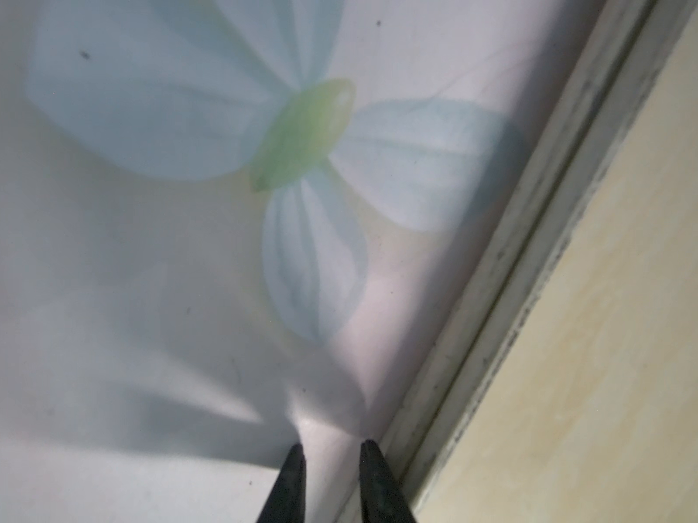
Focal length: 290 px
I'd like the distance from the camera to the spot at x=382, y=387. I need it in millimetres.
98 mm

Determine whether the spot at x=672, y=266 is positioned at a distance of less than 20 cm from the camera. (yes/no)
yes

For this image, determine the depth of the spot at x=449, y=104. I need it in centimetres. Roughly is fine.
8 cm

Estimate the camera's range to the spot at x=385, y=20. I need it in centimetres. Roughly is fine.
7 cm

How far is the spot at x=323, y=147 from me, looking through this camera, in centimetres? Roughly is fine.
7 cm

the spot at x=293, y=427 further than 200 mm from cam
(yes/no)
no

